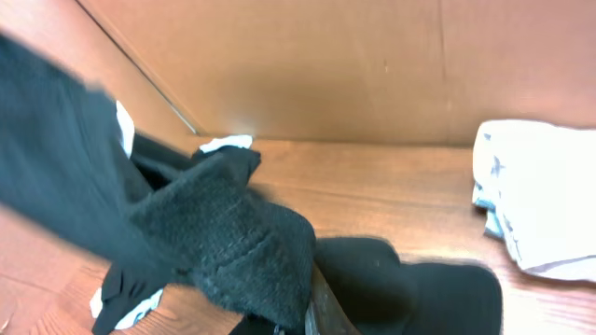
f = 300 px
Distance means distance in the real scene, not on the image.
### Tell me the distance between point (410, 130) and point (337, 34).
around 0.276 metres

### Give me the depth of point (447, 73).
around 0.533 metres

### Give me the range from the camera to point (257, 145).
around 0.977 metres

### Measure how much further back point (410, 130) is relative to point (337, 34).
around 0.134 metres

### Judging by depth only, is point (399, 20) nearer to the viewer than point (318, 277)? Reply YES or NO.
NO

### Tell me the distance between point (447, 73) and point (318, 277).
around 0.558 metres

